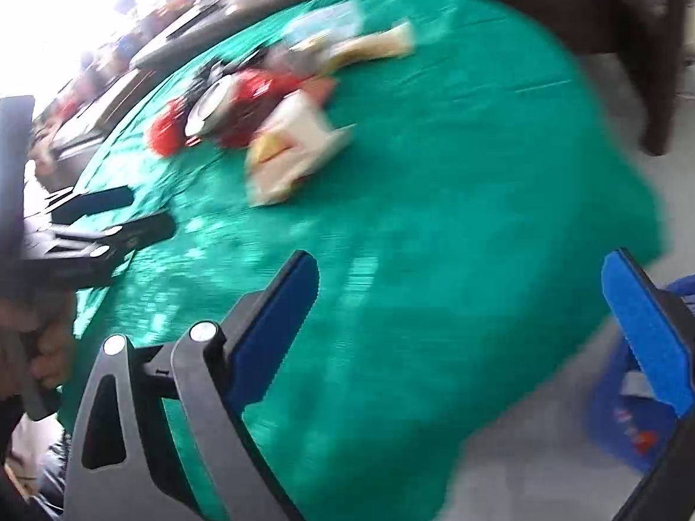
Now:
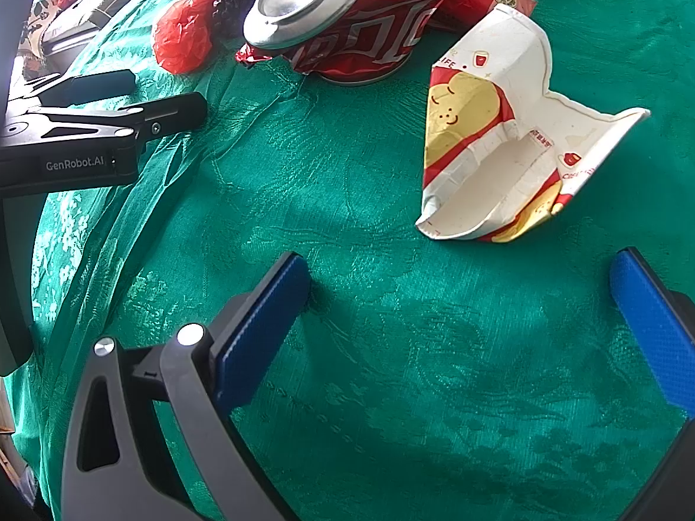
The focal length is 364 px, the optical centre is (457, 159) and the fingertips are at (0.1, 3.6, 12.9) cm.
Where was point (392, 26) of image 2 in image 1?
[256, 114]
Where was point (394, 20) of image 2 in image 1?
[257, 111]
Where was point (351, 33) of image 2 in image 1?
[240, 122]
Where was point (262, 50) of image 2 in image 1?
[200, 135]
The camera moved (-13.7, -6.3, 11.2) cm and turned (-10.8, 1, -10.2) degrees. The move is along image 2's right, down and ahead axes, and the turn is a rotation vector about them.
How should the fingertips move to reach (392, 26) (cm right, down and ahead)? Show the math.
Match in image 1: (256, 114)
Lens distortion: too large to triangulate
Depth by eye ≈ 15.4 cm
Right of the camera ≈ -2.9 cm
Down from the camera ≈ -6.0 cm
Offset = (right, down, depth) - fingertips = (-2.9, -6.0, 15.4) - (0.1, 3.6, 12.9) = (-3.0, -9.6, 2.5) cm
Would the fingertips close on that exact spot? no
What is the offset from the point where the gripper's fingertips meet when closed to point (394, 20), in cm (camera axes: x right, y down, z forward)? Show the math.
Match in image 1: (257, 111)
Lens distortion: too large to triangulate
Depth by eye ≈ 15.3 cm
Right of the camera ≈ -2.8 cm
Down from the camera ≈ -6.2 cm
Offset = (right, down, depth) - fingertips = (-2.8, -6.2, 15.3) - (0.1, 3.6, 12.9) = (-2.9, -9.8, 2.4) cm
Would the fingertips close on that exact spot? no
